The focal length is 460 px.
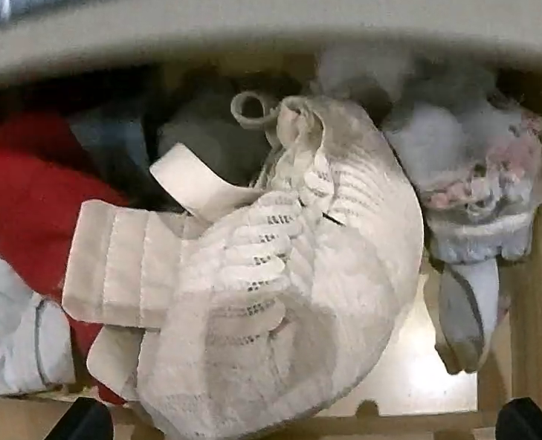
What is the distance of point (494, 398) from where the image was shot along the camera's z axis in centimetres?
19.9

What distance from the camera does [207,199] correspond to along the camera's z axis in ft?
0.490

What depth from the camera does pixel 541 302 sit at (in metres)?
0.184

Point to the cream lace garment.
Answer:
(307, 287)

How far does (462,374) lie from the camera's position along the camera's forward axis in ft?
0.669

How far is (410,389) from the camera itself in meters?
0.204

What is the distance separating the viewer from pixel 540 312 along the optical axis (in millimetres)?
183
